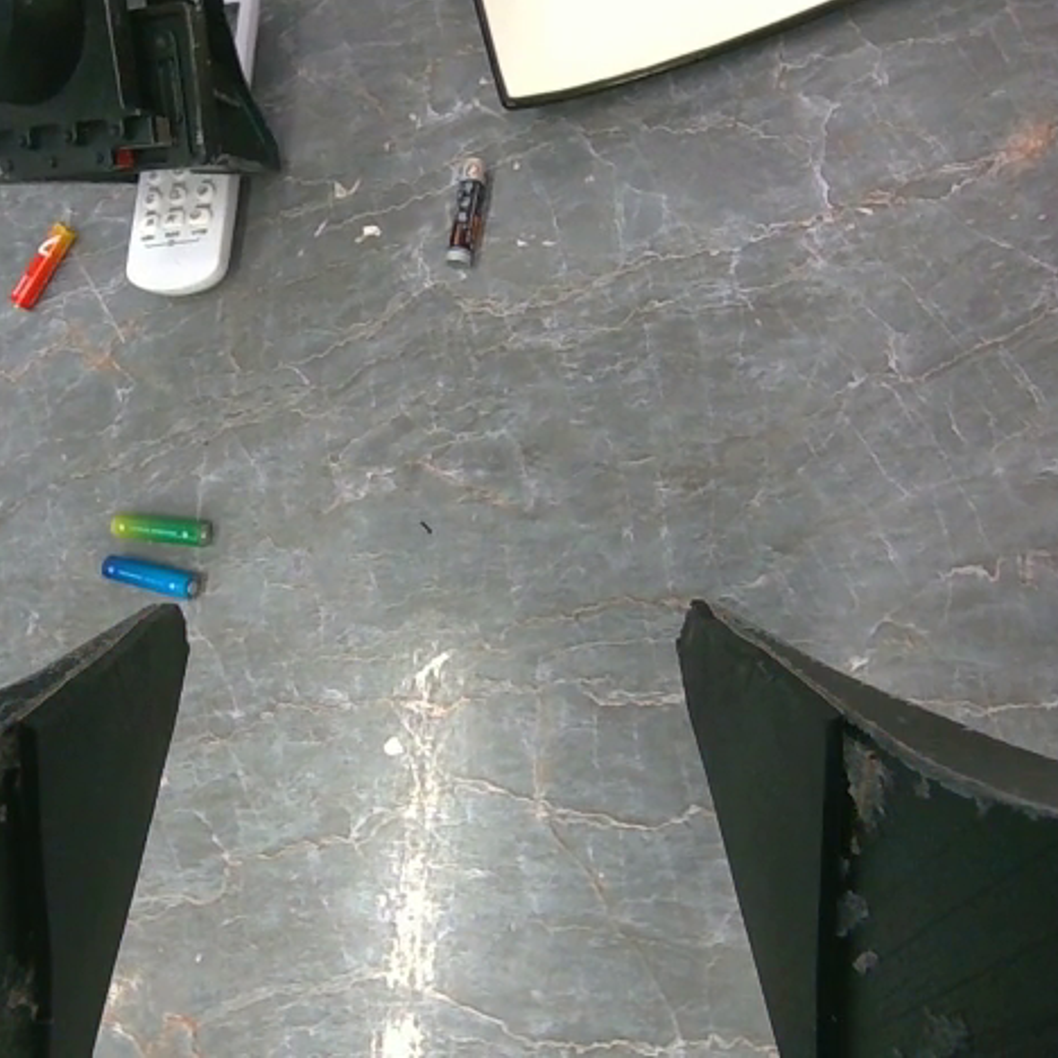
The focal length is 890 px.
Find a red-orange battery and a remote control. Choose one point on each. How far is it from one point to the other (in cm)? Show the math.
Red-orange battery: pixel (62, 238), depth ≈ 40.3 cm
Remote control: pixel (181, 238), depth ≈ 36.2 cm
Offset in the image plane ≈ 6.9 cm
Depth offset = 40.3 - 36.2 = 4.1 cm
Straight-line distance = √(offset in the image plane² + depth offset²) = √(6.9² + 4.1²) = 8.0 cm
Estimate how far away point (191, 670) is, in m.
0.349
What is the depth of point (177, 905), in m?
0.333
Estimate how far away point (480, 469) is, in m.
0.325
